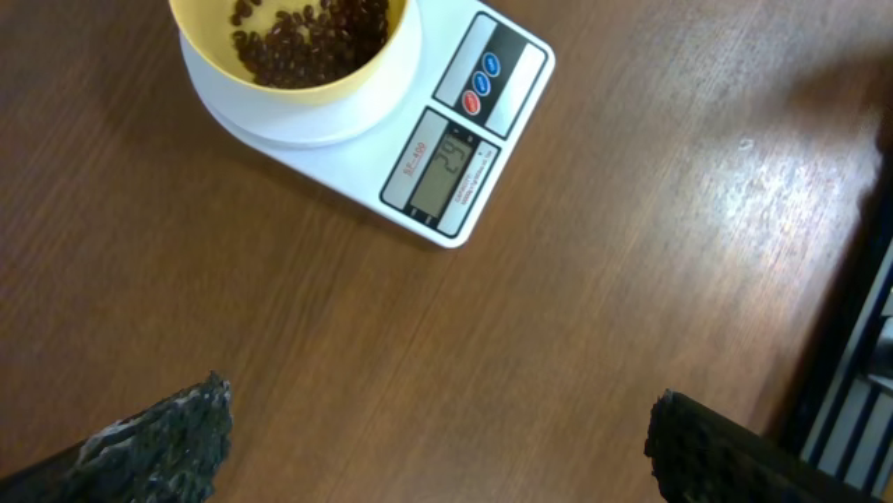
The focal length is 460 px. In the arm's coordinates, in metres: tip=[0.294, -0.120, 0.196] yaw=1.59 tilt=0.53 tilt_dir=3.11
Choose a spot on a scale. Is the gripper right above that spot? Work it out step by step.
Scale: at (408, 146)
Where the gripper would land: (435, 327)
Error right in the picture ≈ -0.019 m
Error up in the picture ≈ 0.115 m
Picture right, in the arm's axes = (cos(yaw), sin(yaw)) = (cos(1.59), sin(1.59)) = (-0.019, 1.000)
Picture up, in the arm's axes = (-sin(yaw), cos(yaw)) = (-1.000, -0.019)
Move = error right × picture right + error up × picture up = -0.019 × (-0.019, 1.000) + 0.115 × (-1.000, -0.019) = (-0.115, -0.021) m
Target = tip + move = (0.294, -0.120) + (-0.115, -0.021) = (0.179, -0.141) m
Distance to move = √((-0.115)² + (-0.021)²) = 0.117 m
Lined up (within 0.02 m)? 0.117 ≥ 0.02, so no
